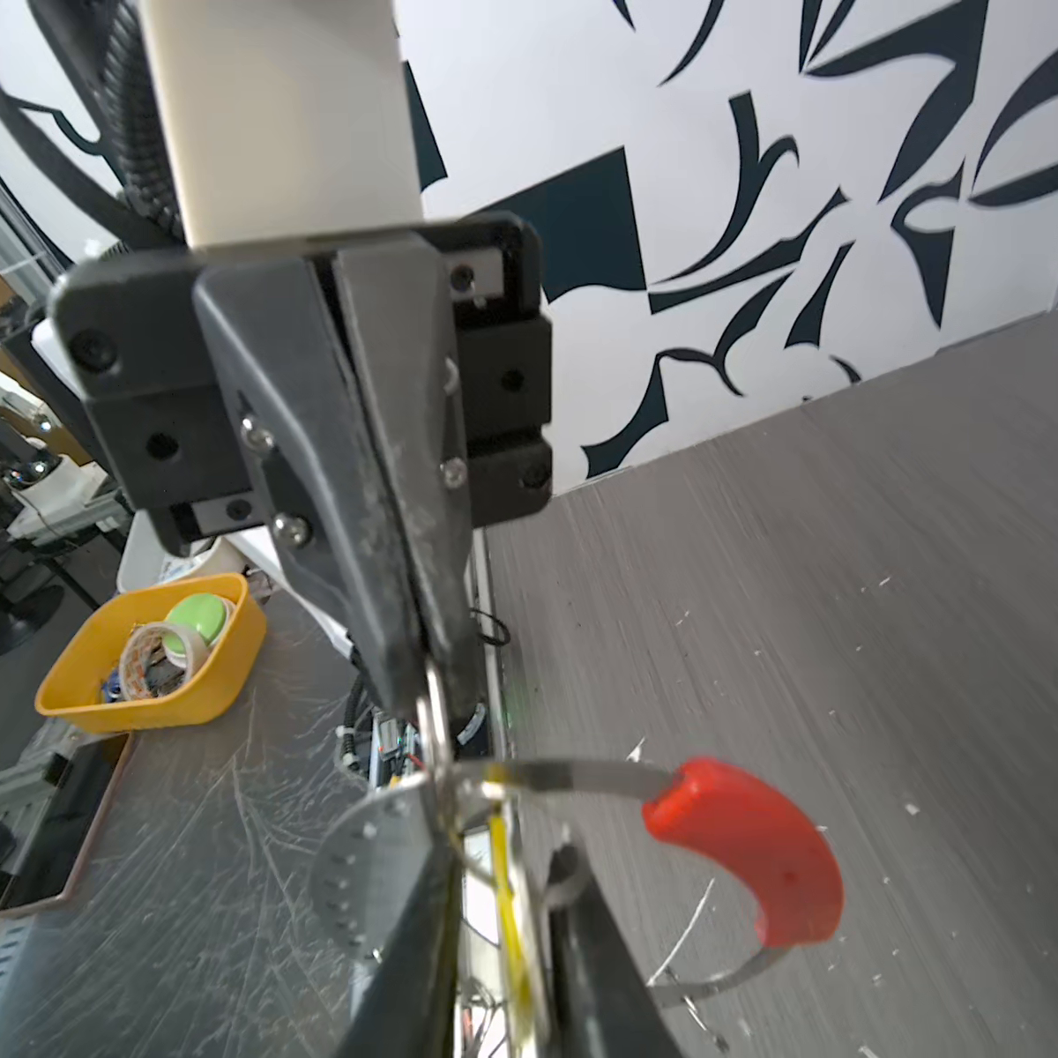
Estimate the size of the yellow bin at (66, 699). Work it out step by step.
Real size ~ 25.6 cm
Edges: (48, 673), (261, 641)
Apparent size = sqrt((261 - 48)**2 + (673 - 641)**2) = 215 px
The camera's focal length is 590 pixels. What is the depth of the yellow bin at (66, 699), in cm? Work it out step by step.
Depth = focal length * real size / apparent size = 590 * 25.6 / 215 = 70.3 cm
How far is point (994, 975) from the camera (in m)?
0.316
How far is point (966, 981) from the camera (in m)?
0.317
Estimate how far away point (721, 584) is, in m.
0.543
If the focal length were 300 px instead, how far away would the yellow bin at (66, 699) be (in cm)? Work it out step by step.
Depth = focal length * real size / apparent size = 300 * 25.6 / 215 = 35.7 cm
